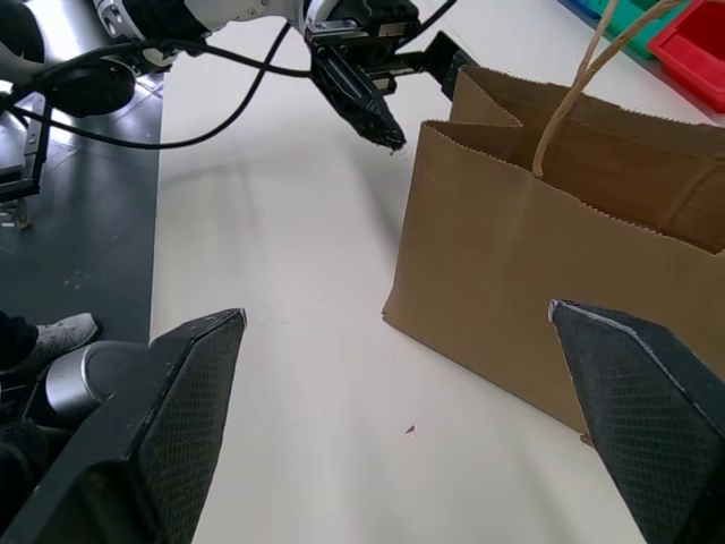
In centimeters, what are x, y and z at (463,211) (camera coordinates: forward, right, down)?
(20.8, 5.0, -2.8)

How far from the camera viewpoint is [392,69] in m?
0.291

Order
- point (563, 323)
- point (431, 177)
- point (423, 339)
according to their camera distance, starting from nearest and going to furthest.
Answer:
point (563, 323) < point (431, 177) < point (423, 339)

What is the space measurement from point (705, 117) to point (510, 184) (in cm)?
44.1

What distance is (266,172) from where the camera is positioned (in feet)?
1.287

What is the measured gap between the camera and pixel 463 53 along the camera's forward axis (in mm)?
278

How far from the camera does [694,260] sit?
15.8 centimetres

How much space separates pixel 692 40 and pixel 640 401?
611mm

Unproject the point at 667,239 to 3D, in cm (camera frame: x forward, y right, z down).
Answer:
(15.9, 11.2, -1.2)

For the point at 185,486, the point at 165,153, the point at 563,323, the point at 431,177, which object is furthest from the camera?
the point at 165,153

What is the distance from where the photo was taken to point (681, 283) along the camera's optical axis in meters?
0.165

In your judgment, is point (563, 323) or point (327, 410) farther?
point (327, 410)

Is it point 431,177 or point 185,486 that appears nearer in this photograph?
point 185,486

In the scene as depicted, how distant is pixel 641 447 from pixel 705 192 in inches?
8.48

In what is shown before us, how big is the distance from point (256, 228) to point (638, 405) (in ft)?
1.044

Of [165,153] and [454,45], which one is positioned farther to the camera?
[165,153]

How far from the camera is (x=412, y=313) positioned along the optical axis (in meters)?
0.278

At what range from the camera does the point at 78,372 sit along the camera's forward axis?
1.295ft

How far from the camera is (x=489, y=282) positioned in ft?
0.733

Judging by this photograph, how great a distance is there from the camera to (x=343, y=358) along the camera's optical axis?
0.961 ft

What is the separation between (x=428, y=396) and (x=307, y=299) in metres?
0.107

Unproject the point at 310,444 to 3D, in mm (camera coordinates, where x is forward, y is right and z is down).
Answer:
(254, -26, 99)

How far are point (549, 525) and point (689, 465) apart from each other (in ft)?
0.679
